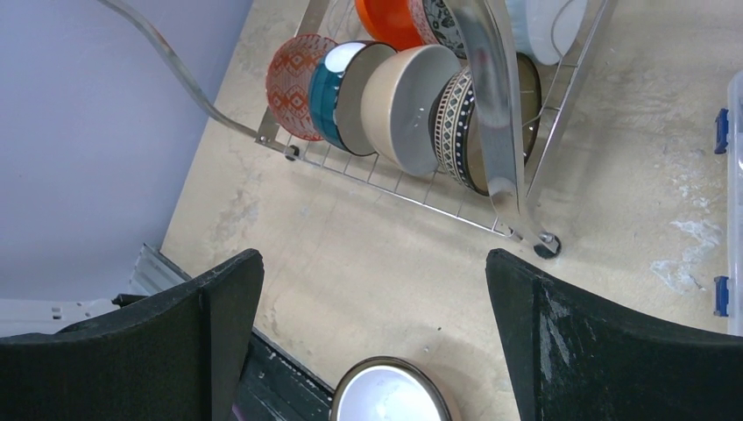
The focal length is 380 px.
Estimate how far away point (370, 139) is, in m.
0.350
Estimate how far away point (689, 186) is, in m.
0.300
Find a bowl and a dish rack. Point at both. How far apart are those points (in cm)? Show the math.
Bowl: at (298, 57), depth ≈ 40.3 cm
Dish rack: at (501, 212), depth ≈ 24.6 cm
Gap across the image ≈ 23.4 cm
Depth gap = 40.3 − 24.6 = 15.7 cm
Total distance = √(gap across the image² + depth gap²) = √(23.4² + 15.7²) = 28.2 cm
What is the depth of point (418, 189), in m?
0.440
